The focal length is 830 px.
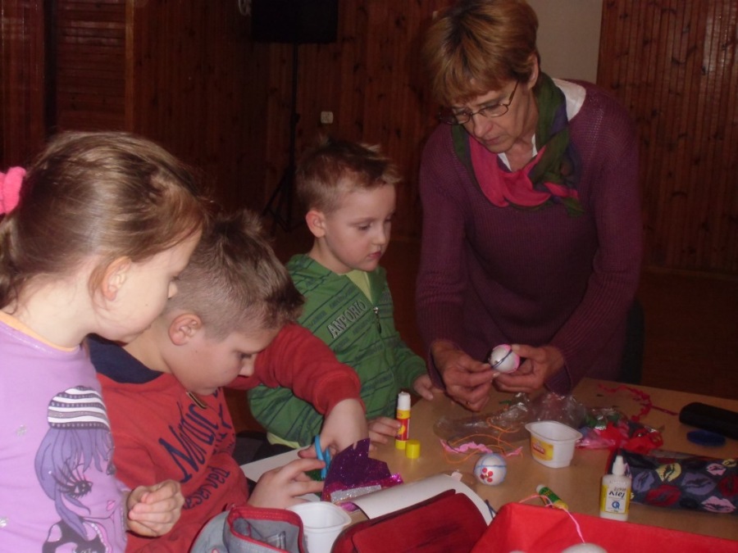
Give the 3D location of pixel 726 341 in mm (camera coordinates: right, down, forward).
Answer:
(2310, 418, 5336)

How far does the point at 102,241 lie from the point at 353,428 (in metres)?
0.75

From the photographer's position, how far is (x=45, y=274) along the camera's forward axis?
0.98 meters

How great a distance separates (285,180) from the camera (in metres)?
7.66

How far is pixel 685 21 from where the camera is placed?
6.64m

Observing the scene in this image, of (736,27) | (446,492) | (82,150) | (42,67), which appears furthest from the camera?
(736,27)

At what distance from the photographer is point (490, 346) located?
2.22 metres

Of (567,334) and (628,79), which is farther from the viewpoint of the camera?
(628,79)

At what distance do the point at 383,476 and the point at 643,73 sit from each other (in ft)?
20.0

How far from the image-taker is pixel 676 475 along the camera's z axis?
56.6 inches

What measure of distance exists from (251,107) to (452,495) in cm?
677

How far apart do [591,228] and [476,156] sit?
0.33 meters

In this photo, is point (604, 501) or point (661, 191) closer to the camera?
point (604, 501)

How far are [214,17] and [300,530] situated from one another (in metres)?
6.29

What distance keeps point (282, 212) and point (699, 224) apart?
372 centimetres

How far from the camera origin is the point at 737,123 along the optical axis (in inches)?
263

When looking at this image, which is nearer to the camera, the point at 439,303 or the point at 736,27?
the point at 439,303

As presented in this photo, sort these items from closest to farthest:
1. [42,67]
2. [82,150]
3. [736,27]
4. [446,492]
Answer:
[82,150] < [446,492] < [42,67] < [736,27]

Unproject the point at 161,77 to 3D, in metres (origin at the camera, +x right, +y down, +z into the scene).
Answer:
(-1.48, -1.42, 5.89)

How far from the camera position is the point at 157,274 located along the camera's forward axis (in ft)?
3.41

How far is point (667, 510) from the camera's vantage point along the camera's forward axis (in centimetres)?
143

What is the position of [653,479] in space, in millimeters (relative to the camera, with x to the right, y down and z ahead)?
(496, 354, 1438)

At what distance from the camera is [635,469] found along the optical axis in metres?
1.45
